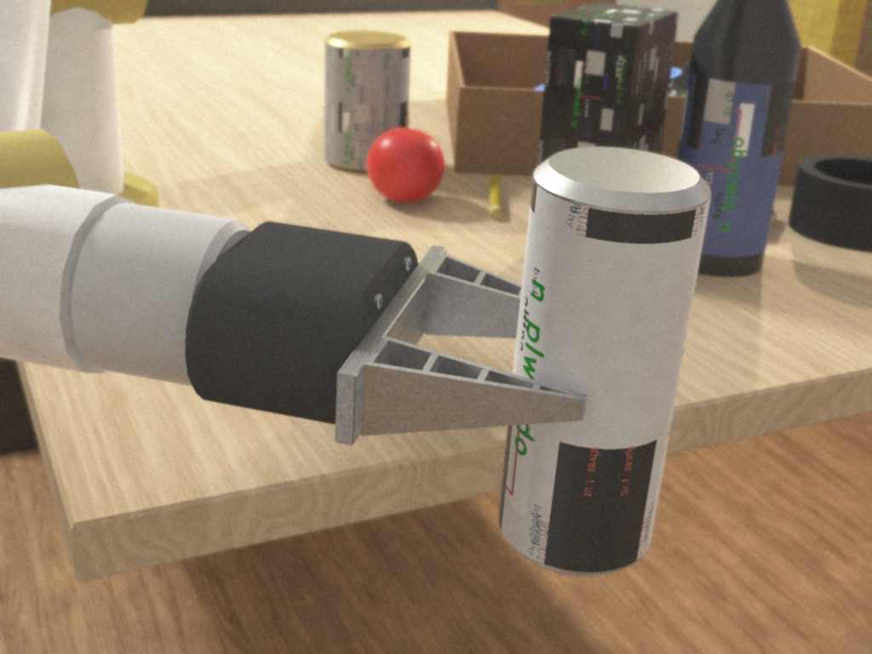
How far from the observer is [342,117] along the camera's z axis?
0.943 meters

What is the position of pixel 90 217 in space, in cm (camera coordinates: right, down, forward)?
(-11.7, -3.7, 37.8)

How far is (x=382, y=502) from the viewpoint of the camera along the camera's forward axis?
1.734ft

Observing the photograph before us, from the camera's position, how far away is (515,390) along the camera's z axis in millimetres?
333

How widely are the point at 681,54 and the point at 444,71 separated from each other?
1.011 feet

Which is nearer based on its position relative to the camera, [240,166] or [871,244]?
[871,244]

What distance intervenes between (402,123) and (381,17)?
87.9 cm

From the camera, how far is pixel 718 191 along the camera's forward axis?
2.450ft

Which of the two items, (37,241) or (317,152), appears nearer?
(37,241)

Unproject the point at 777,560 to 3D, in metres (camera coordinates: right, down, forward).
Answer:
(0.508, 0.348, 1.665)

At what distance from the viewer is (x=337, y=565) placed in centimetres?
160.5

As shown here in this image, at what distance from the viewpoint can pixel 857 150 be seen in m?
0.974

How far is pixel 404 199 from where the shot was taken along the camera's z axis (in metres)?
0.876

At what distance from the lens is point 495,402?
1.098ft

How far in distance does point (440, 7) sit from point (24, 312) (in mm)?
1587

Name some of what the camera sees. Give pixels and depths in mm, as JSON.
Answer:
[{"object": "can", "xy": [363, 94], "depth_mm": 930}]

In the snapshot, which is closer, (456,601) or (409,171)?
(409,171)

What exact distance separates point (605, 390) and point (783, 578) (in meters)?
1.409
